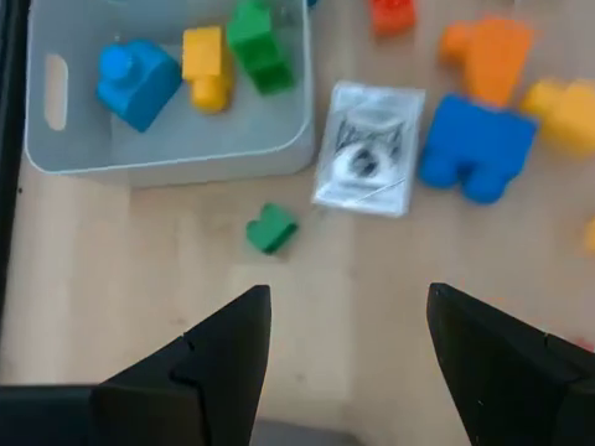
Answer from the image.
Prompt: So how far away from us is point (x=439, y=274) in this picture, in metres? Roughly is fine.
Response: In this image, the depth of point (x=439, y=274) is roughly 0.28 metres.

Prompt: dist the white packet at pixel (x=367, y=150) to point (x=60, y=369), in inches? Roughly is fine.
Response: Taking depth into account, the white packet at pixel (x=367, y=150) and point (x=60, y=369) are 12 inches apart.

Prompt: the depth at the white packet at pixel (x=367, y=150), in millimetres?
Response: The white packet at pixel (x=367, y=150) sits 288 millimetres from the camera.

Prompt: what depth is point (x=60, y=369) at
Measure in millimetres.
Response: Point (x=60, y=369) sits 334 millimetres from the camera.

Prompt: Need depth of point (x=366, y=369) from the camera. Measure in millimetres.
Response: Along the camera's viewing axis, point (x=366, y=369) is 286 millimetres out.

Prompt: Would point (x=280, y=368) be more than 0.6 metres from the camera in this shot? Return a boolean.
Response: false

